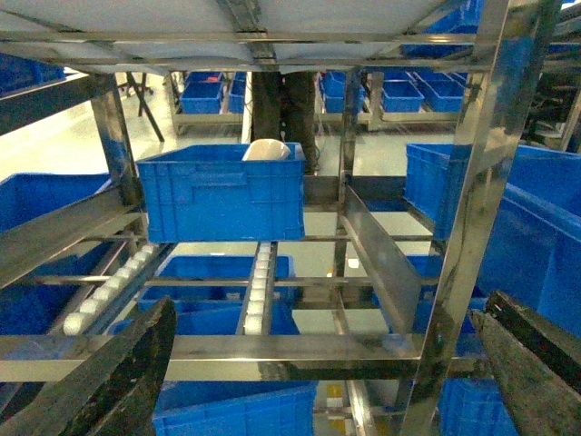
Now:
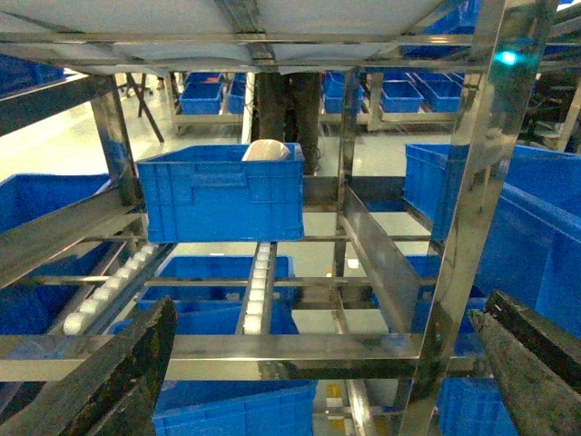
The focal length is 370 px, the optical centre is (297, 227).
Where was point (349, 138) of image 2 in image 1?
[349, 138]
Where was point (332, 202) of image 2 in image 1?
[333, 201]
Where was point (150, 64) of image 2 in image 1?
[150, 63]
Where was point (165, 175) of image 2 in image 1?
[165, 175]
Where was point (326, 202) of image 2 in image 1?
[327, 201]
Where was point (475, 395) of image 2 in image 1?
[475, 396]
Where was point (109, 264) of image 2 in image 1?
[109, 264]
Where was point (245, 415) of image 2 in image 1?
[246, 415]
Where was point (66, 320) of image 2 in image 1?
[66, 320]
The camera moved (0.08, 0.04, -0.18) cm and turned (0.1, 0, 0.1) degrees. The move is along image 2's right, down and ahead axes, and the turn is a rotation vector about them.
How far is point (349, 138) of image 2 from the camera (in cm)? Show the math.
In image 1: (349, 138)
Lens distortion: small
With the camera's turn undone = (349, 138) rotated by (-0.1, 0, -0.1) degrees = (349, 139)
Disparity in y = 139 - 138 = 1 px, too small to triangulate
Estimated depth ≈ 104.4 cm
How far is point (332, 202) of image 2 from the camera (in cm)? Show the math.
In image 1: (333, 201)
Lens distortion: small
With the camera's turn undone = (333, 201) rotated by (-0.1, 0, -0.1) degrees = (333, 202)
Disparity in x = 333 - 332 = 1 px, too small to triangulate
Estimated depth ≈ 113.1 cm
